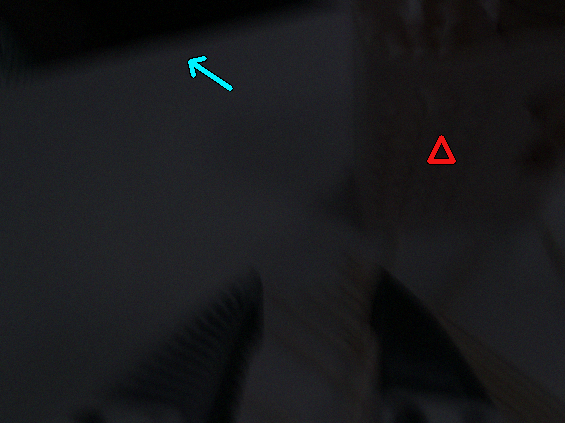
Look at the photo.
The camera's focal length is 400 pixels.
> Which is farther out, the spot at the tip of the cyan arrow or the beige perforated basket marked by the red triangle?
The spot at the tip of the cyan arrow
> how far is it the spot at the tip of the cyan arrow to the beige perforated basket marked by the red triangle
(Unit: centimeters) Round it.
30 cm
